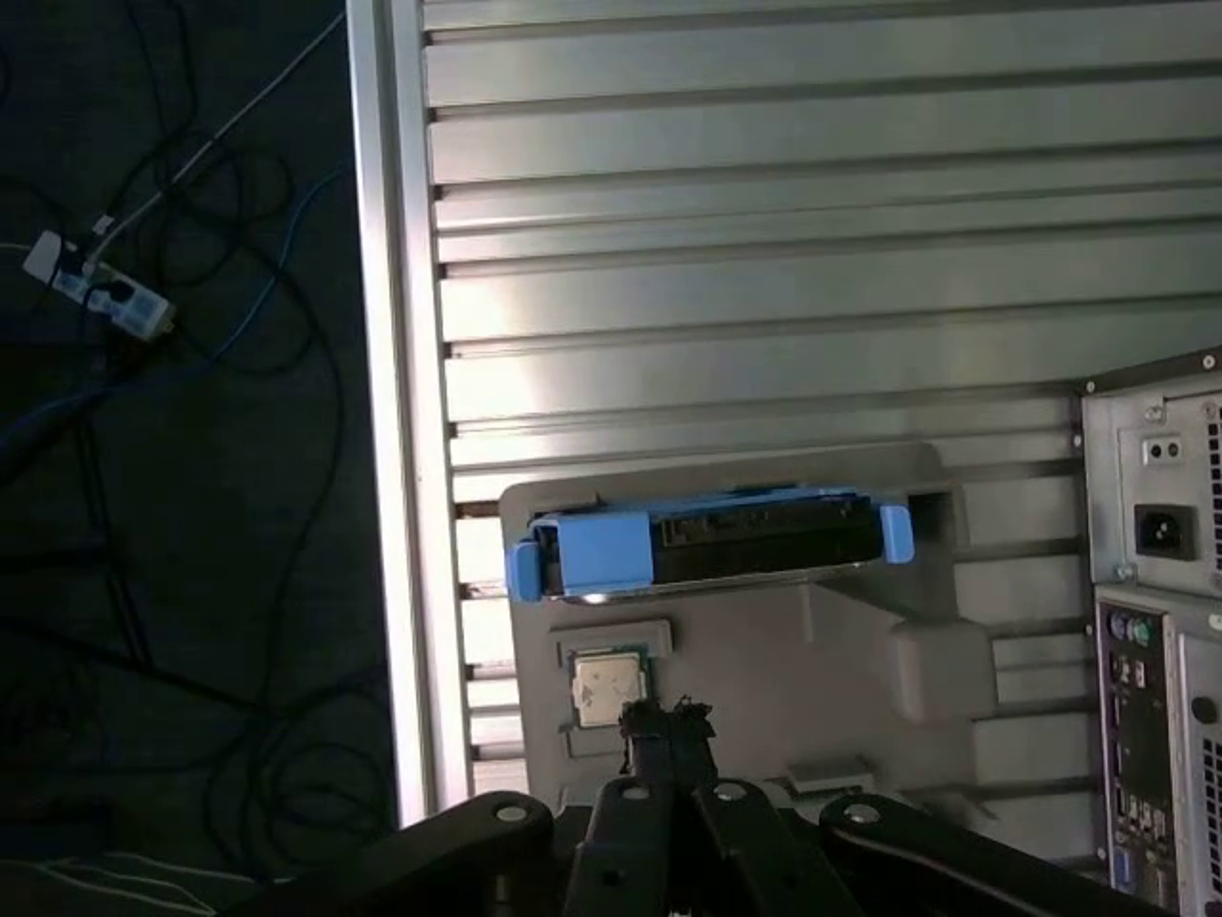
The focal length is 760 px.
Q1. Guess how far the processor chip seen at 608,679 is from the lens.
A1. 350 millimeters

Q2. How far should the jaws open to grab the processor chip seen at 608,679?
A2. 34 millimeters

